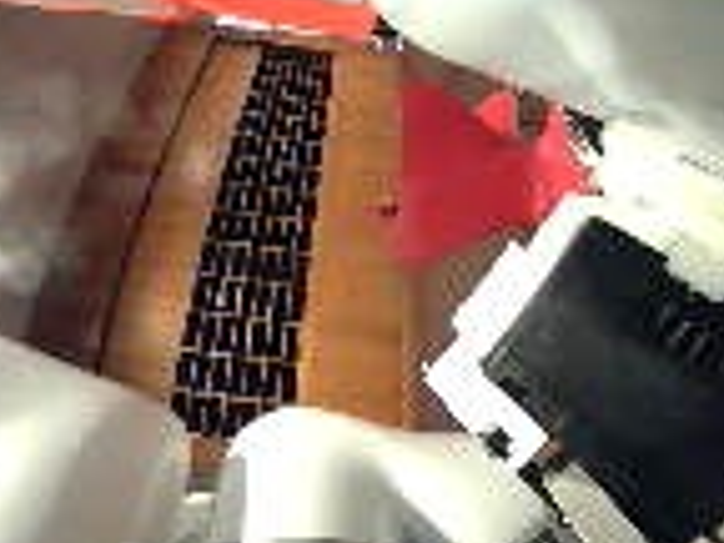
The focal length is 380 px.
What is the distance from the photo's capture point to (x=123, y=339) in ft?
7.901

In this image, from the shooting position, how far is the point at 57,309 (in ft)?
7.651

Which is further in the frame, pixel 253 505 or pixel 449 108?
pixel 449 108

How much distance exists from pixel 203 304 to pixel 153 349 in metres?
0.485

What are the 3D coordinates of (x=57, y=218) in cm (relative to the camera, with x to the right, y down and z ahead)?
(-233.3, -37.4, 242.1)

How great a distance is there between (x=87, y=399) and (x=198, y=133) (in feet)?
11.537

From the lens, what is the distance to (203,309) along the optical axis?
8.756 feet

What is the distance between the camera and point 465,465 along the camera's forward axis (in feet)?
0.612

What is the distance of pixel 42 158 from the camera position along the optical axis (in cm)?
210.6

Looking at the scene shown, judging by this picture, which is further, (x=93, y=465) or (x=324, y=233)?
(x=324, y=233)

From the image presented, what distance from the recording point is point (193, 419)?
2359mm

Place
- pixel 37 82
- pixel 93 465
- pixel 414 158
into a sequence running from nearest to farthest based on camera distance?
pixel 93 465 → pixel 414 158 → pixel 37 82

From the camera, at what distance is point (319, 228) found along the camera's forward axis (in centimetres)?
309.9

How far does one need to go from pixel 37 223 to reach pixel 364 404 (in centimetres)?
270.8

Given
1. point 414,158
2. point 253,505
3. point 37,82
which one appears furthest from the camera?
point 37,82

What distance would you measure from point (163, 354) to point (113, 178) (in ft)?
5.073

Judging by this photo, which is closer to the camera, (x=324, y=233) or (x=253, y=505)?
(x=253, y=505)

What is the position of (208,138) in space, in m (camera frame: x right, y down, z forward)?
(-1.372, -1.178, 3.143)

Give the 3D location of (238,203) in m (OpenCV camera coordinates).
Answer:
(-1.011, -0.550, 3.015)

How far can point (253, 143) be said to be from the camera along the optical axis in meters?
3.249

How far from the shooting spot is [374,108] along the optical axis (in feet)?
12.258

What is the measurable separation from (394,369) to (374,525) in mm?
2742

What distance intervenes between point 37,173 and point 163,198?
3.290ft
